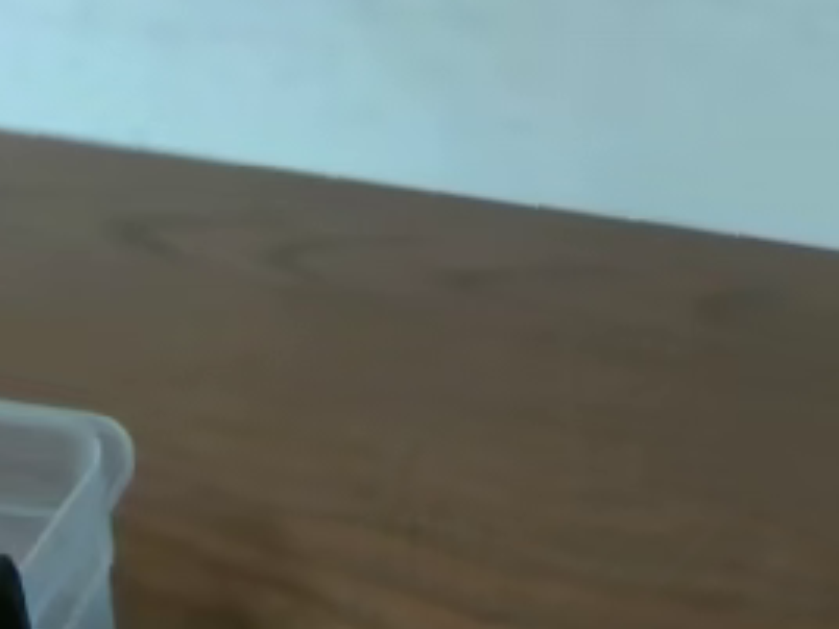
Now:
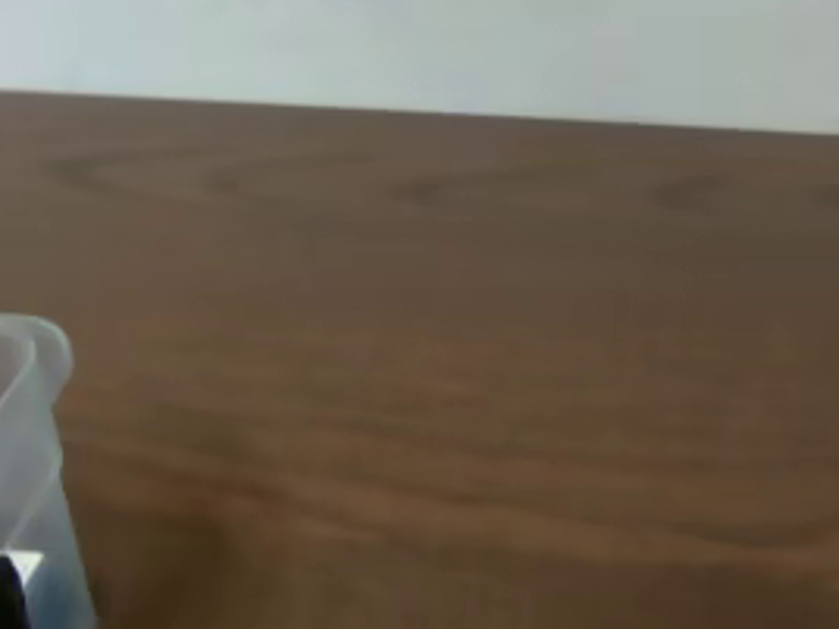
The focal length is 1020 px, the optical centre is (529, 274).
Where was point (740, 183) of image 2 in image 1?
[785, 300]
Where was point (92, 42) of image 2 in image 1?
[162, 104]
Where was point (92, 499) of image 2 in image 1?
[129, 580]
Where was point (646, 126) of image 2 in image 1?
[695, 233]
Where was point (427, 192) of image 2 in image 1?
[475, 284]
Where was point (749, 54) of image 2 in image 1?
[803, 173]
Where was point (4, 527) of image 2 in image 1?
[62, 616]
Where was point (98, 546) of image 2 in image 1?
out of view
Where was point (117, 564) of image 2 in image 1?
out of view
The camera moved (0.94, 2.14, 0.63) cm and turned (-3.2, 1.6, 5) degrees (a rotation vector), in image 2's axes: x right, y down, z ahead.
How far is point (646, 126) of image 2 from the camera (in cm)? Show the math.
Match in image 1: (695, 233)
Lens distortion: small
Corrected for the turn = (695, 233) rotated by (3.2, -1.6, -5) degrees = (660, 163)
Disparity in y = 163 - 126 = 37 px
Pixels from centre = 163 - 274 = -111 px
Depth = (focal length * move down - pixels from centre * move ahead) / disparity = (1020 * 2.14 - (-111) * 0.63) / 37 = (2182.8 - (-69.93)) / 37 = 2252.73 / 37 = 60.9 cm
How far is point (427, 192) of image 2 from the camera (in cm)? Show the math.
Match in image 1: (475, 284)
Lens distortion: small
Corrected for the turn = (475, 284) rotated by (3.2, -1.6, -5) degrees = (445, 233)
Disparity in y = 233 - 192 = 41 px
Pixels from centre = 233 - 274 = -41 px
Depth = (focal length * move down - pixels from centre * move ahead) / disparity = (1020 * 2.14 - (-41) * 0.63) / 41 = (2182.8 - (-25.83)) / 41 = 2208.63 / 41 = 53.9 cm
